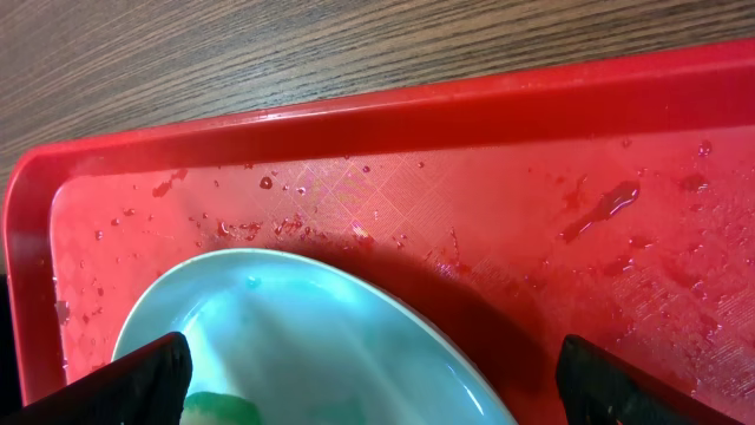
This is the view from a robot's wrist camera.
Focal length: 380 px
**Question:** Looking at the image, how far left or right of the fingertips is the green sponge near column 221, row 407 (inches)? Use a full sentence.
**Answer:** Laterally, the green sponge near column 221, row 407 lies away from the gripper tips by 2.3 in to the left.

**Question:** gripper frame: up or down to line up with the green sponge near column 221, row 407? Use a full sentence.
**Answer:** In the gripper frame, the vertical direction toward the green sponge near column 221, row 407 is down.

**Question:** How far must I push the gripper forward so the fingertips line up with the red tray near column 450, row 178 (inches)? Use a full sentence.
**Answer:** The forward offset of the red tray near column 450, row 178 from the gripper's fingertips along the gripper's pointing direction is 1.4 in.

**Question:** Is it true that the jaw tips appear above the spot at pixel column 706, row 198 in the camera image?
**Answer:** No.

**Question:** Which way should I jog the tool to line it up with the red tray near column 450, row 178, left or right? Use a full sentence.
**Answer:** The side of the gripper that the red tray near column 450, row 178 is on is the right.

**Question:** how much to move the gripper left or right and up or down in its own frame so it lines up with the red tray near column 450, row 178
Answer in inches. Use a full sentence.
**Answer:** The in-plane displacement from the gripper axis to the red tray near column 450, row 178 amounts to 0.9 in to the right and 1.3 in up.

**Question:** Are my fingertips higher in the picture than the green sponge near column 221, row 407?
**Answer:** Yes.

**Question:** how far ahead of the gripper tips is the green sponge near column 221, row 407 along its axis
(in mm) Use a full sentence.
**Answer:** To be level with the green sponge near column 221, row 407, the gripper must still advance 30 mm.

